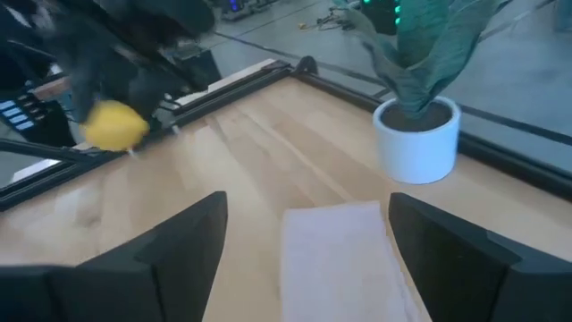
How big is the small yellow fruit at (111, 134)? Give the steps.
True size ≈ 4.4 cm
Edges: (102, 149), (128, 107)
Size in the image = √((128 - 102)² + (149 - 107)²) = 49 px
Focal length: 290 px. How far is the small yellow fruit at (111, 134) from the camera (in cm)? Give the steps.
Depth = focal length · true size / size in the image = 290 · 4.4 / 49 = 26.0 cm
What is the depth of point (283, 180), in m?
0.426
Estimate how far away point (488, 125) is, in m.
1.591
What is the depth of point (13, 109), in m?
1.662
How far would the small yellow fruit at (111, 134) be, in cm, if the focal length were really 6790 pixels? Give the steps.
Depth = focal length · true size / size in the image = 6790 · 4.4 / 49 = 609.7 cm
